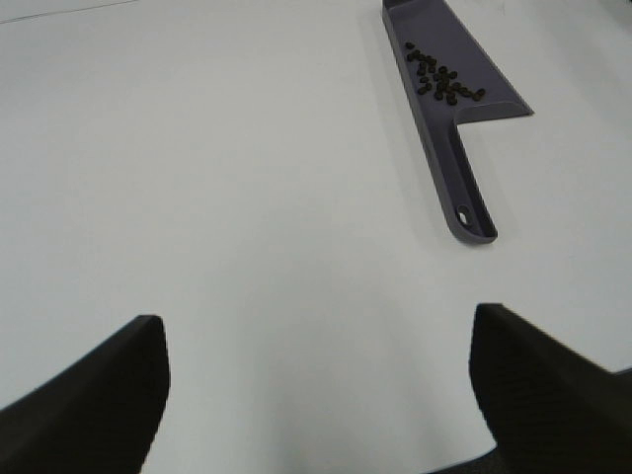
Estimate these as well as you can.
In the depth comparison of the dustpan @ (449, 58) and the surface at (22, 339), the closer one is the surface at (22, 339).
